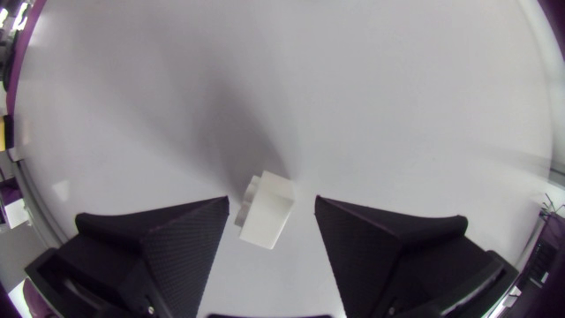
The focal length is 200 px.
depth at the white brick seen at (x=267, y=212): 4 inches.
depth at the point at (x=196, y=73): 5 inches.
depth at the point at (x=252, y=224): 4 inches.
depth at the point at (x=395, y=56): 4 inches.
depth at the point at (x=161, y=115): 5 inches.
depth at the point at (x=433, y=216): 5 inches.
